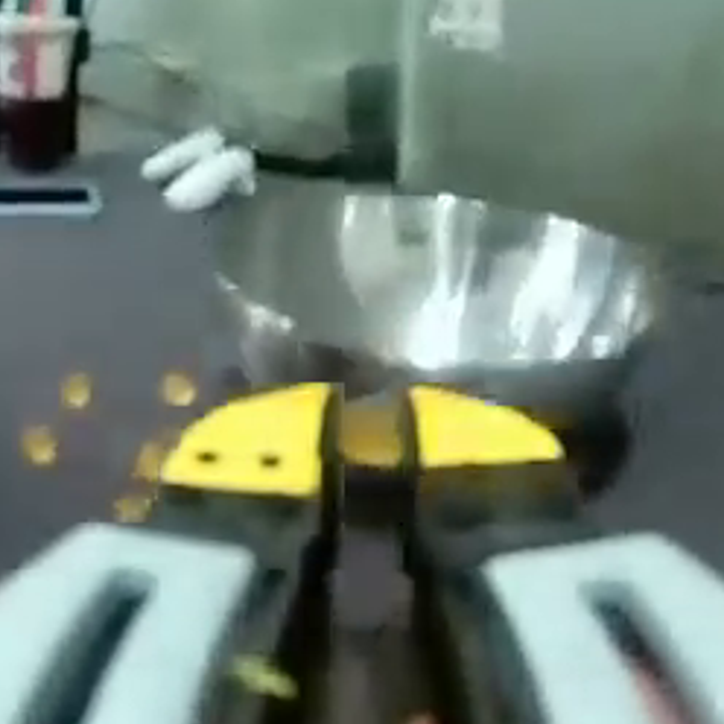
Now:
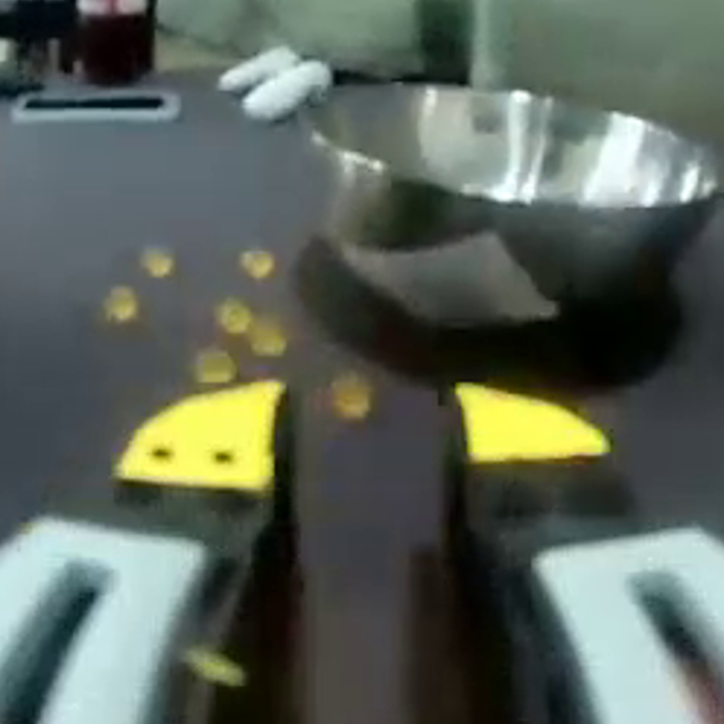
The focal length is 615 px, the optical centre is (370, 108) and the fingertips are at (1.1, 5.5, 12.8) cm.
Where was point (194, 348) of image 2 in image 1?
[116, 489]
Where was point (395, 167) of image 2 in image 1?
[306, 323]
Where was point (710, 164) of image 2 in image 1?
[660, 267]
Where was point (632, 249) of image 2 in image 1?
[570, 387]
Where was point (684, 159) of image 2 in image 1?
[624, 266]
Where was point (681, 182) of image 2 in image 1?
[620, 297]
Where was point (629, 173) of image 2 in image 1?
[564, 288]
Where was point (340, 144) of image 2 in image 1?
[249, 291]
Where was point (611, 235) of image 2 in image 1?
[546, 376]
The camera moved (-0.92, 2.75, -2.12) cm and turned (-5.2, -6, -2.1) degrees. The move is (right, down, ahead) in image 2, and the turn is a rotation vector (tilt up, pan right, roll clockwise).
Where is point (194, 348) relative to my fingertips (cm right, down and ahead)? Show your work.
Match in image 1: (116, 489)
Lens distortion: too large to triangulate
Depth by eye ≈ 23.4 cm
Right of the camera ≈ -7.3 cm
Down from the camera ≈ 10.0 cm
Offset = (right, down, depth) − fingertips = (-7.3, 10.0, 23.4) − (1.1, 5.5, 12.8) = (-8.4, 4.5, 10.6) cm
Is that point where the fingertips would close? no
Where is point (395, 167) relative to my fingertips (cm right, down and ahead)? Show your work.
Match in image 1: (306, 323)
Lens distortion: too large to triangulate
Depth by eye ≈ 33.5 cm
Right of the camera = (x − centre x) × depth / focal length = (395 − 370) × 33.5 / 615 = 1.4 cm
Down from the camera = (y − centre y) × depth / focal length = (167 − 108) × 33.5 / 615 = 3.2 cm
Offset = (right, down, depth) − fingertips = (1.4, 3.2, 33.5) − (1.1, 5.5, 12.8) = (0.3, -2.3, 20.7) cm
Is that point where the fingertips would close? no
